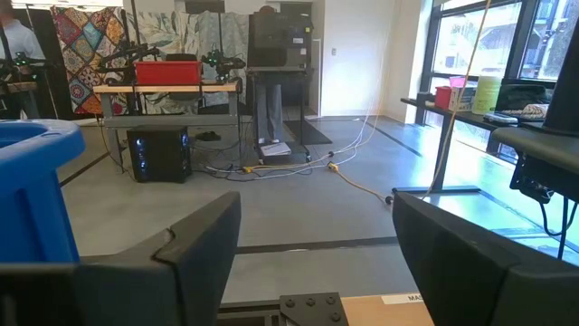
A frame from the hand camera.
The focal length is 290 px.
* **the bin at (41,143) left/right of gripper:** Left.
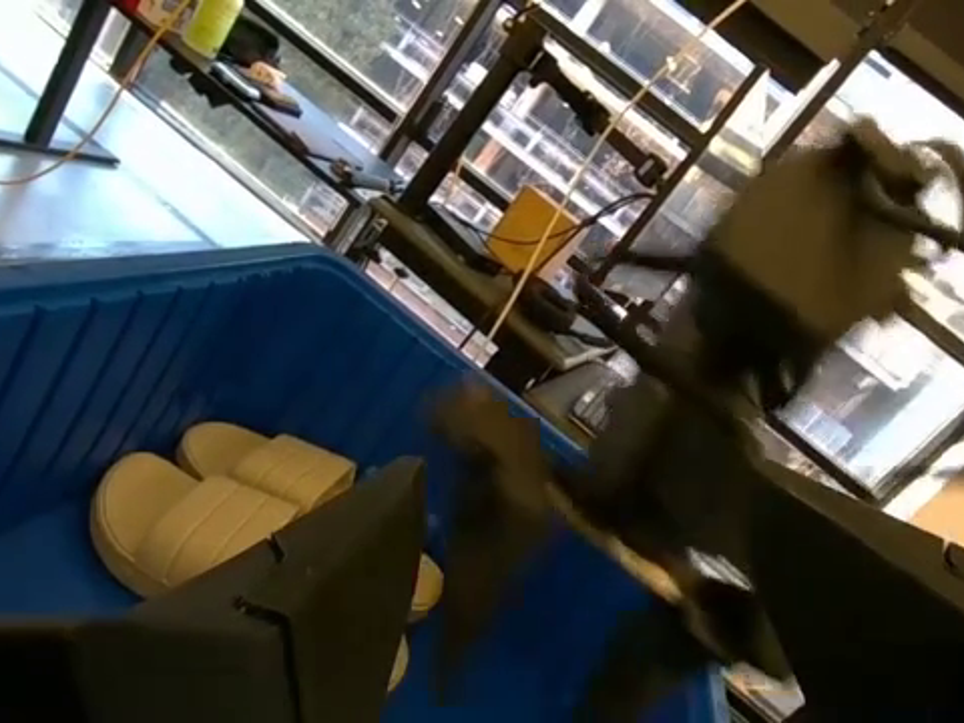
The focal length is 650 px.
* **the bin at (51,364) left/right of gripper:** Left.
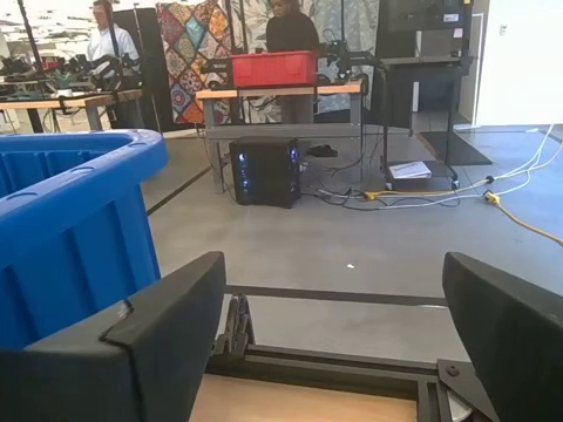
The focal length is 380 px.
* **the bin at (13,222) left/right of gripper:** Left.
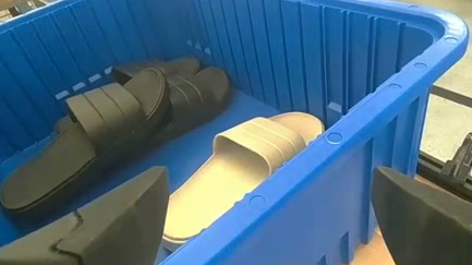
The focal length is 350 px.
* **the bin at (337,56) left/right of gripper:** Right.
